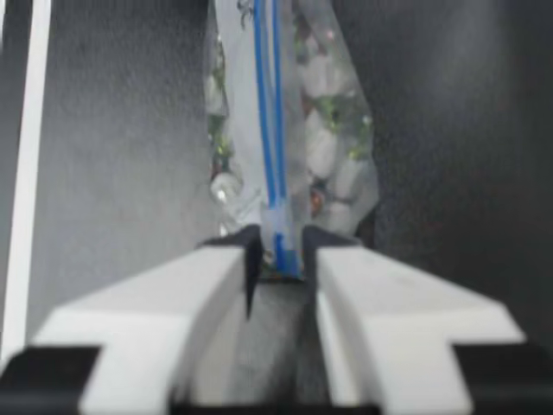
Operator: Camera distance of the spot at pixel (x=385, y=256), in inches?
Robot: ~11.5 inches
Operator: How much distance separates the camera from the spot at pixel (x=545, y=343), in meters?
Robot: ~0.284 meters
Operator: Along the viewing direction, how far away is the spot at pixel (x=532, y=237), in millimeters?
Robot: ~297 millimeters
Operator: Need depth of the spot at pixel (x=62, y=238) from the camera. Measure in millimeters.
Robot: ~292 millimeters
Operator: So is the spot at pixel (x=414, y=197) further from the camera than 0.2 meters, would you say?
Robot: yep
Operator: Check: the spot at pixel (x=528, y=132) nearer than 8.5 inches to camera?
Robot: nope
